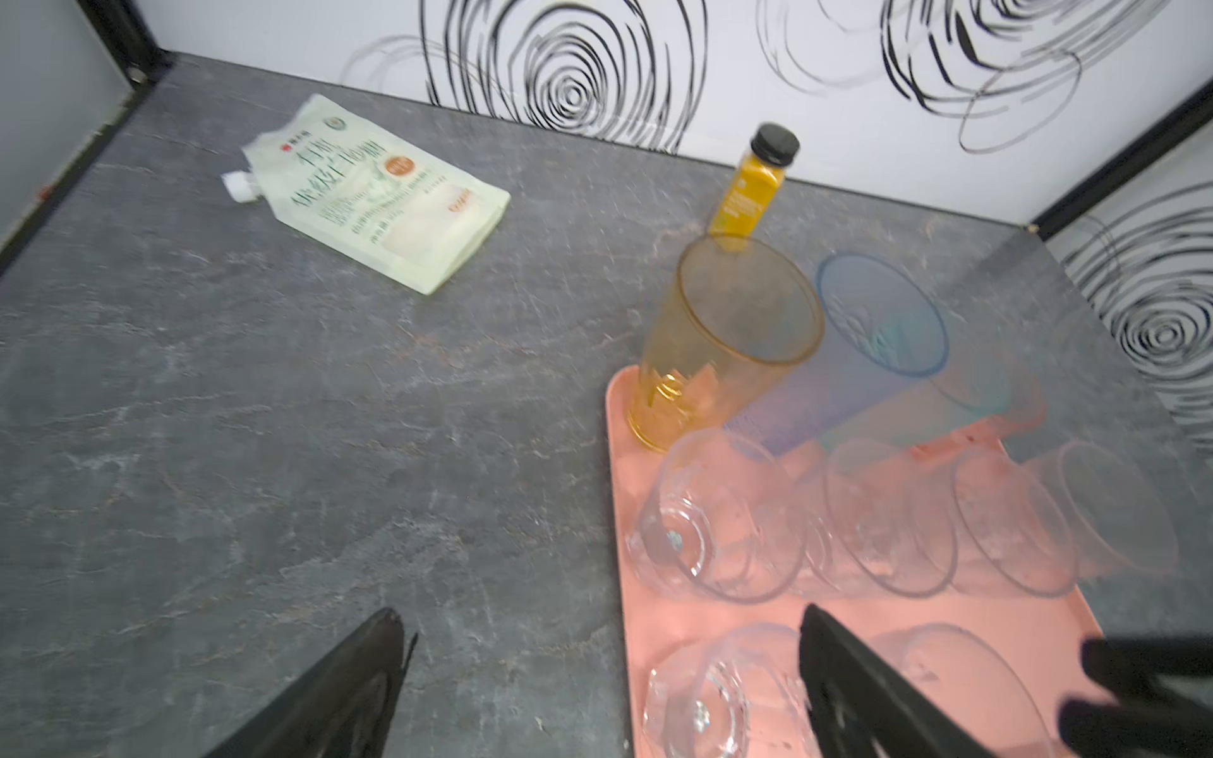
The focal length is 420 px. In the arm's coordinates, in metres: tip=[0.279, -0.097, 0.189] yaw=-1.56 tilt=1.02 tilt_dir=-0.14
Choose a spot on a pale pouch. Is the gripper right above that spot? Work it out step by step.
Pale pouch: at (351, 185)
Where the gripper would land: (523, 647)
Error right in the picture ≈ -0.176 m
Error up in the picture ≈ 0.322 m
Picture right, in the arm's axes = (cos(yaw), sin(yaw)) = (cos(-1.56), sin(-1.56)) = (0.011, -1.000)
Picture up, in the arm's axes = (-sin(yaw), cos(yaw)) = (1.000, 0.011)
Move = error right × picture right + error up × picture up = -0.176 × (0.011, -1.000) + 0.322 × (1.000, 0.011) = (0.320, 0.180) m
Target = tip + move = (0.279, -0.097) + (0.320, 0.180) = (0.599, 0.083) m
Distance to move = √(0.320² + 0.180²) = 0.367 m
Lined up (within 0.02 m)? 0.367 ≥ 0.02, so no
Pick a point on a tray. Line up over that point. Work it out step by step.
Tray: at (1033, 630)
Where the gripper would land: (523, 647)
Error right in the picture ≈ 0.389 m
Error up in the picture ≈ 0.008 m
Picture right, in the arm's axes = (cos(yaw), sin(yaw)) = (cos(-1.56), sin(-1.56)) = (0.011, -1.000)
Picture up, in the arm's axes = (-sin(yaw), cos(yaw)) = (1.000, 0.011)
Move = error right × picture right + error up × picture up = 0.389 × (0.011, -1.000) + 0.008 × (1.000, 0.011) = (0.012, -0.389) m
Target = tip + move = (0.279, -0.097) + (0.012, -0.389) = (0.291, -0.486) m
Distance to move = √(0.012² + (-0.389)²) = 0.389 m
Lined up already (within 0.02 m)? 0.389 ≥ 0.02, so no
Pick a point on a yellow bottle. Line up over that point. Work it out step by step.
Yellow bottle: at (768, 156)
Where the gripper would land: (523, 647)
Error right in the picture ≈ 0.177 m
Error up in the picture ≈ 0.353 m
Picture right, in the arm's axes = (cos(yaw), sin(yaw)) = (cos(-1.56), sin(-1.56)) = (0.011, -1.000)
Picture up, in the arm's axes = (-sin(yaw), cos(yaw)) = (1.000, 0.011)
Move = error right × picture right + error up × picture up = 0.177 × (0.011, -1.000) + 0.353 × (1.000, 0.011) = (0.355, -0.173) m
Target = tip + move = (0.279, -0.097) + (0.355, -0.173) = (0.634, -0.270) m
Distance to move = √(0.355² + (-0.173)²) = 0.395 m
Lined up already (within 0.02 m)? 0.395 ≥ 0.02, so no
